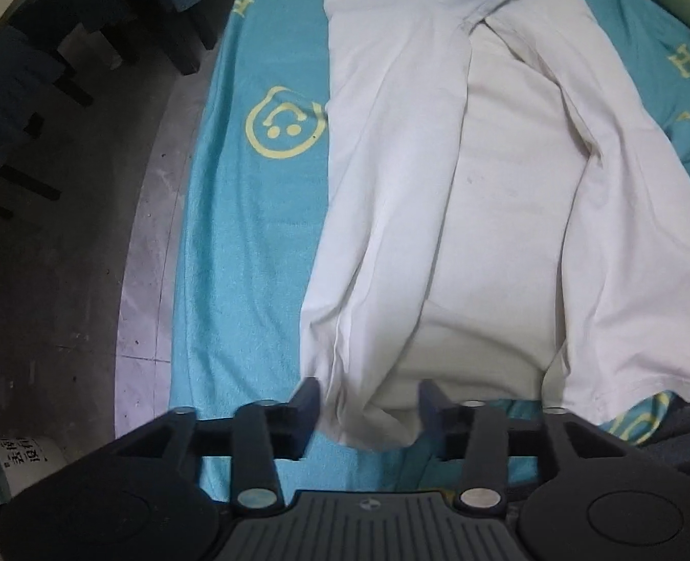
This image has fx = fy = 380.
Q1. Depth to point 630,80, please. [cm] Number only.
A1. 24.1

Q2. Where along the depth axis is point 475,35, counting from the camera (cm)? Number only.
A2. 28.5

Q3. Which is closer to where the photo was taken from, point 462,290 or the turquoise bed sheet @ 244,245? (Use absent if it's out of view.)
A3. point 462,290

